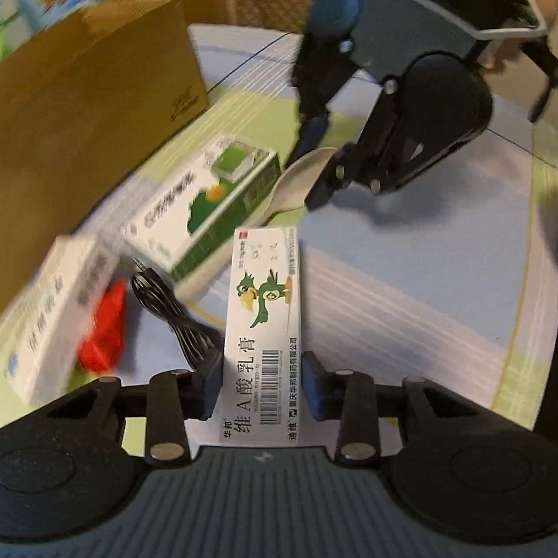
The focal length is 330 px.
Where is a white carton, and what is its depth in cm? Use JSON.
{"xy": [260, 396], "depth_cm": 14.1}
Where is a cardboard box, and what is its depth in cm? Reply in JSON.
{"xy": [197, 208], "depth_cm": 20.3}
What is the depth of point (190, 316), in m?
0.20
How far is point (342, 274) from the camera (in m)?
0.20
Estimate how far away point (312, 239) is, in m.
0.22
